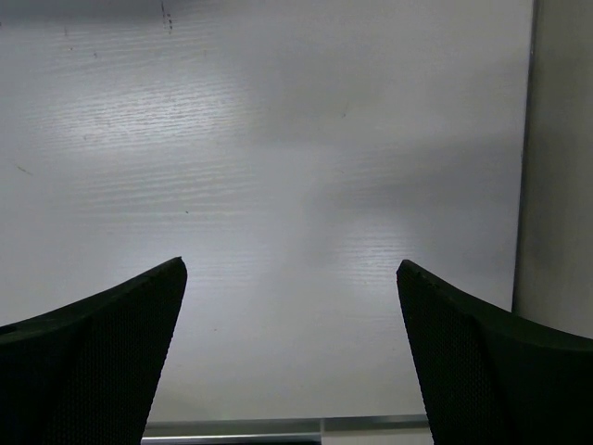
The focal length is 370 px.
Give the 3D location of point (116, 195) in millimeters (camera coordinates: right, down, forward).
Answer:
(-144, -19, 276)

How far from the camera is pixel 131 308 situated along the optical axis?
103 mm

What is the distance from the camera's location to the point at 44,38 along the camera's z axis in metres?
0.25

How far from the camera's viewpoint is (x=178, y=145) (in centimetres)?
26.2

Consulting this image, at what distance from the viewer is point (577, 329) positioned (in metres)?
0.24

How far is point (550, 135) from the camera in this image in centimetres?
23.5

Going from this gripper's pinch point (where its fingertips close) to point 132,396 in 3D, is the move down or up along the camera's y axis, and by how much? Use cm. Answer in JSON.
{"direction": "down", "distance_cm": 3.2}

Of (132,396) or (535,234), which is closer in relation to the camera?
(132,396)

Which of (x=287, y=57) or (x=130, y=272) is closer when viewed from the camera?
(x=287, y=57)

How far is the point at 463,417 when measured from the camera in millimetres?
86

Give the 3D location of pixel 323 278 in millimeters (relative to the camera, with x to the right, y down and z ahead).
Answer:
(15, 46, 287)

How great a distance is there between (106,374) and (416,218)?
0.738ft

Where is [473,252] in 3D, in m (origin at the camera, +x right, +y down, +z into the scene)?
(0.128, 0.025, 0.273)

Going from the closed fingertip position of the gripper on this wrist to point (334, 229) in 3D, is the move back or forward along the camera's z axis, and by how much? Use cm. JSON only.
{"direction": "forward", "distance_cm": 12.5}

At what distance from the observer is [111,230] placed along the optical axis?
0.936 feet

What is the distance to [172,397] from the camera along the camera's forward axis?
1.089 ft

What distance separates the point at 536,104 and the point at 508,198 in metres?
0.07

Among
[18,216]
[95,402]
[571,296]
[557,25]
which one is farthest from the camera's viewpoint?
[18,216]

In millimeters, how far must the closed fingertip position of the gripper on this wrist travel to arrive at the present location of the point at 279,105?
141

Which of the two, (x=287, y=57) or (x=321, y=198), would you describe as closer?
(x=287, y=57)

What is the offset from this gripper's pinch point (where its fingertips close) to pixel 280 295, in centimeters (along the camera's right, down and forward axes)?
(-1.4, 4.2, 14.5)

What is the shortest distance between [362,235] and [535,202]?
0.402 feet

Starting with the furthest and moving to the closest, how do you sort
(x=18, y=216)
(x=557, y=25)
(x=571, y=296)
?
(x=18, y=216), (x=571, y=296), (x=557, y=25)

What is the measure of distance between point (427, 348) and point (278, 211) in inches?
6.98

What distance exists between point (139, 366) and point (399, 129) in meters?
0.21

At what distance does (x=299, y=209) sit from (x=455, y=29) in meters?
0.16

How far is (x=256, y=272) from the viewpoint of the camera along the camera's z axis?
0.29 m
